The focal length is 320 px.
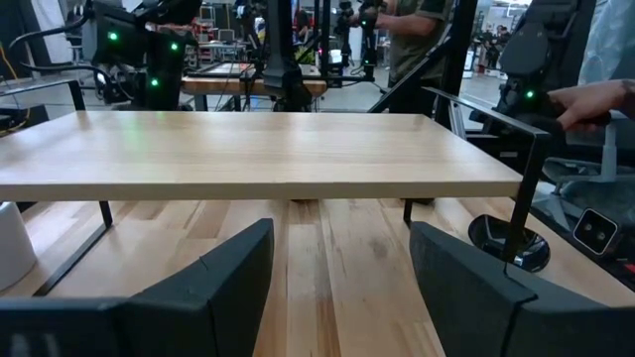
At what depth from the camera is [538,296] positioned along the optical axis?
0.061 meters

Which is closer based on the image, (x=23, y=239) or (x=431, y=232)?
(x=431, y=232)

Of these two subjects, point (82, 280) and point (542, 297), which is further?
point (82, 280)

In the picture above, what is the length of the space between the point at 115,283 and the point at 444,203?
437 mm

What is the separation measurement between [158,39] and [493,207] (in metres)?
0.563

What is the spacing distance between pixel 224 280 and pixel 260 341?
251 mm

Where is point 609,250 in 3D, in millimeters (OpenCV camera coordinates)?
(334, 79, 367)

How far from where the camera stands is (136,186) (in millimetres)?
212

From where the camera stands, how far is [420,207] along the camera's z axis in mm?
483

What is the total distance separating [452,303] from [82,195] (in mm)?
236

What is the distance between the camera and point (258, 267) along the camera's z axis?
0.084m

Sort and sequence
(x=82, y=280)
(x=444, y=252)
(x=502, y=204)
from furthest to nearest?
(x=502, y=204), (x=82, y=280), (x=444, y=252)

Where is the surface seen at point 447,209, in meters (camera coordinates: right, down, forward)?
(0.189, 0.042, 0.475)

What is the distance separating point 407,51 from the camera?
1.149 m

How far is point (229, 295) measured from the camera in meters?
0.064

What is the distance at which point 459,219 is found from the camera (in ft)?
1.489

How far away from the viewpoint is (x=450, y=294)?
0.081m

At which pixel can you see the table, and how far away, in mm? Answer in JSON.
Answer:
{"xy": [339, 238], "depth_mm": 416}
